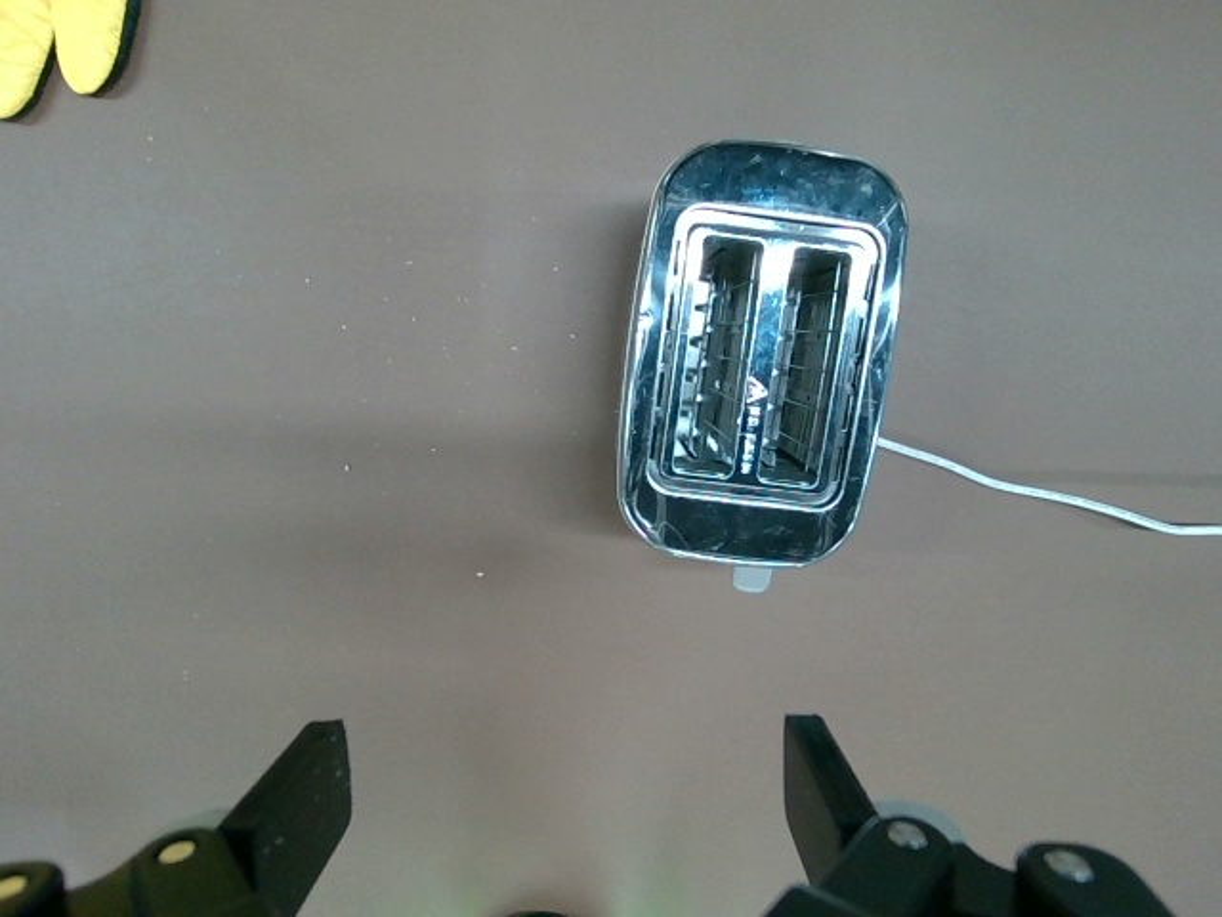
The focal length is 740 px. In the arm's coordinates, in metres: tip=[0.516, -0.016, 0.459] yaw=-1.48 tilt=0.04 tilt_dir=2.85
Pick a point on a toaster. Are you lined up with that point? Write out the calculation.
Toaster: pixel (764, 383)
Where the gripper would land: (604, 450)
Offset right in the image: about 0.097 m
Offset up in the image: about 0.062 m
Image right, in the arm's axes = (cos(yaw), sin(yaw)) = (cos(-1.48), sin(-1.48)) = (0.091, -0.996)
Image up, in the arm's axes = (-sin(yaw), cos(yaw)) = (0.996, 0.091)
Move = offset right * image right + offset up * image up = 0.097 * (0.091, -0.996) + 0.062 * (0.996, 0.091) = (0.071, -0.091) m
New position = tip + move = (0.516, -0.016) + (0.071, -0.091) = (0.587, -0.107) m
Length of the move = sqrt(0.071^2 + (-0.091)^2) = 0.115 m
Lined up (within 0.02 m)? 0.115 >= 0.02, so no
